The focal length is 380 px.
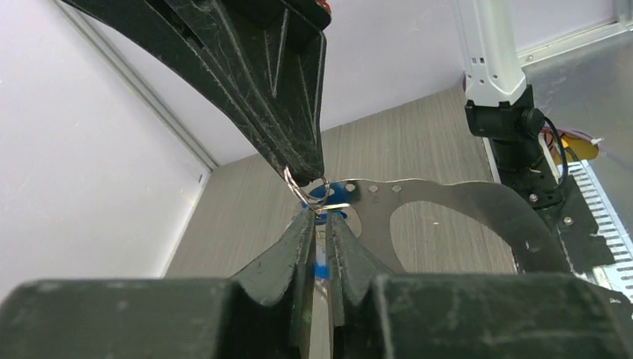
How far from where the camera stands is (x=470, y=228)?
1.831ft

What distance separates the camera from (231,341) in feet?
0.130

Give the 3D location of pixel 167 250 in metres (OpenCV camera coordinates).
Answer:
(-0.355, 0.170, 0.919)

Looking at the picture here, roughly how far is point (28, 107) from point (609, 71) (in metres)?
1.047

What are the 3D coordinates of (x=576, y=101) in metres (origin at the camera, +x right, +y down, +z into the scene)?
(0.434, -0.130, 0.619)

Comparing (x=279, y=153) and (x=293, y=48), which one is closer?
(x=279, y=153)

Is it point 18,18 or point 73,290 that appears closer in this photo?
point 73,290

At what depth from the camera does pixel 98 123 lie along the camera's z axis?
0.843 metres

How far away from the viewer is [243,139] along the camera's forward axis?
1.044 meters

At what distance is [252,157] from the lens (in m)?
1.022

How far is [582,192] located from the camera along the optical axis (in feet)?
1.665

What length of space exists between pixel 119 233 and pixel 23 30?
0.440 metres

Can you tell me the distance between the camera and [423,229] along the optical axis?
0.598 meters

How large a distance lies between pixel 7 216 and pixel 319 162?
2.379 ft

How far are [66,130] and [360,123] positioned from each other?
2.039 feet

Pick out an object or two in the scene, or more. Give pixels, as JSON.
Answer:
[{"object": "silver keyring", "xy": [315, 193]}, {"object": "blue key", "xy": [322, 271]}]

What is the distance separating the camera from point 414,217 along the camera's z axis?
62.4 cm

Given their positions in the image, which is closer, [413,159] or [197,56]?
[197,56]
